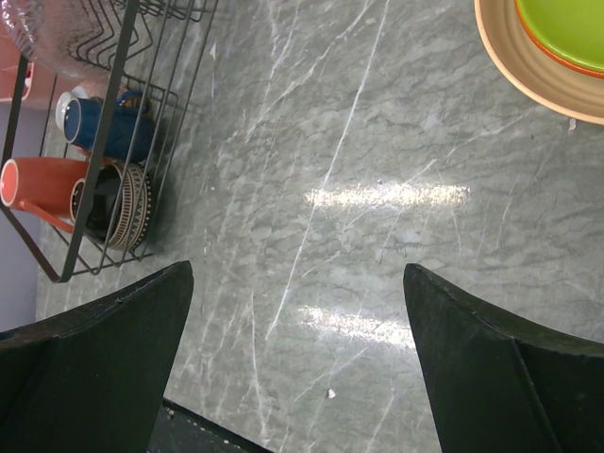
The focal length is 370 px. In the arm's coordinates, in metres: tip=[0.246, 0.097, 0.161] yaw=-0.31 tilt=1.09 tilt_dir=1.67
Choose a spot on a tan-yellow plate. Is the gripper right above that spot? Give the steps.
Tan-yellow plate: pixel (571, 93)
Going straight down, the gripper lands at: (429, 263)
Offset right in the image ≈ 0.090 m
Offset up in the image ≈ 0.097 m
Image right, in the arm's axes = (cos(yaw), sin(yaw)) = (cos(-0.31), sin(-0.31)) = (0.952, -0.305)
Image up, in the arm's axes = (-sin(yaw), cos(yaw)) = (0.305, 0.952)
Move = offset right × image right + offset up × image up = 0.090 × (0.952, -0.305) + 0.097 × (0.305, 0.952) = (0.115, 0.065) m
Target = tip + move = (0.246, 0.097) + (0.115, 0.065) = (0.361, 0.162) m
Length of the move = √(0.115² + 0.065²) = 0.132 m
Lined up (within 0.02 m)? 0.132 ≥ 0.02, so no
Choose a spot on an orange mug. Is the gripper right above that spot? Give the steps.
Orange mug: pixel (36, 184)
Going straight down, the gripper lands at: (429, 263)
Offset right in the image ≈ -0.430 m
Offset up in the image ≈ 0.086 m
Image right, in the arm's axes = (cos(yaw), sin(yaw)) = (cos(-0.31), sin(-0.31)) = (0.952, -0.305)
Image up, in the arm's axes = (-sin(yaw), cos(yaw)) = (0.305, 0.952)
Move = offset right × image right + offset up × image up = -0.430 × (0.952, -0.305) + 0.086 × (0.305, 0.952) = (-0.383, 0.213) m
Target = tip + move = (0.246, 0.097) + (-0.383, 0.213) = (-0.137, 0.310) m
Length of the move = √((-0.383)² + 0.213²) = 0.438 m
Lined up (within 0.02 m)? 0.438 ≥ 0.02, so no
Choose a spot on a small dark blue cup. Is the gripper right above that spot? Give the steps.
Small dark blue cup: pixel (82, 117)
Going straight down, the gripper lands at: (429, 263)
Offset right in the image ≈ -0.324 m
Offset up in the image ≈ 0.147 m
Image right, in the arm's axes = (cos(yaw), sin(yaw)) = (cos(-0.31), sin(-0.31)) = (0.952, -0.305)
Image up, in the arm's axes = (-sin(yaw), cos(yaw)) = (0.305, 0.952)
Move = offset right × image right + offset up × image up = -0.324 × (0.952, -0.305) + 0.147 × (0.305, 0.952) = (-0.264, 0.239) m
Target = tip + move = (0.246, 0.097) + (-0.264, 0.239) = (-0.018, 0.336) m
Length of the move = √((-0.264)² + 0.239²) = 0.356 m
Lined up (within 0.02 m)? 0.356 ≥ 0.02, so no
